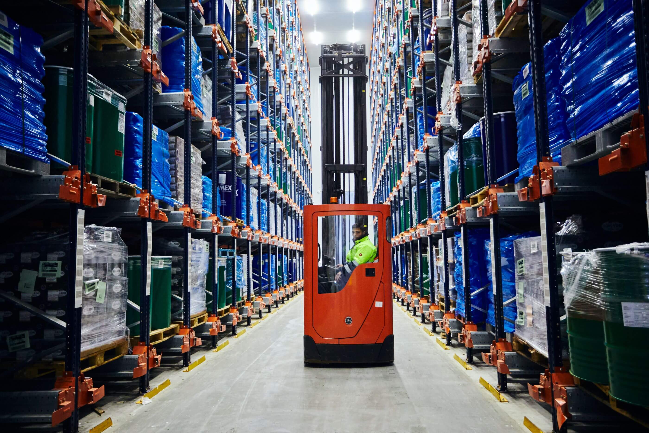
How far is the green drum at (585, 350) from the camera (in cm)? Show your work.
Opposite edges: (585, 319), (590, 381)
Physical size ≈ 35.3 cm
Apparent size = √((590 − 585)² + (381 − 319)²) = 62 px
Focal length ≈ 470 px
Depth = focal length × physical size ÷ apparent size = 470 × 35.3 ÷ 62 = 267.6 cm
